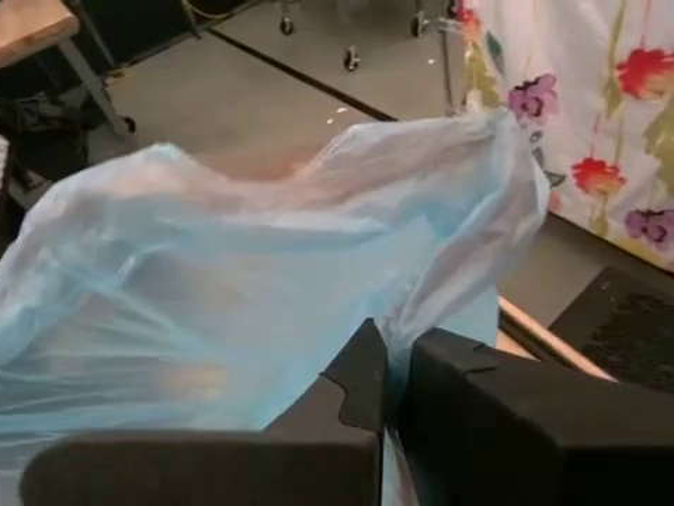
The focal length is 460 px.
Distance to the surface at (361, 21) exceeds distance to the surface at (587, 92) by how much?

That's about 246 cm.

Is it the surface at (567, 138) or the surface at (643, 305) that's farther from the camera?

I think the surface at (567, 138).

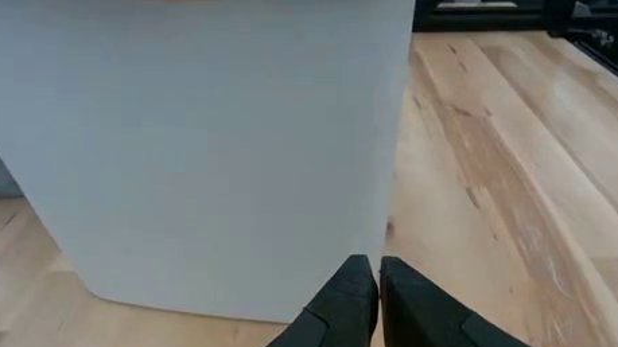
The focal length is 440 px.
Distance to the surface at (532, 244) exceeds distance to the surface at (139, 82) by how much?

That's about 13 cm.

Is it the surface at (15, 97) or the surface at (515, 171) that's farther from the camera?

I think the surface at (515, 171).

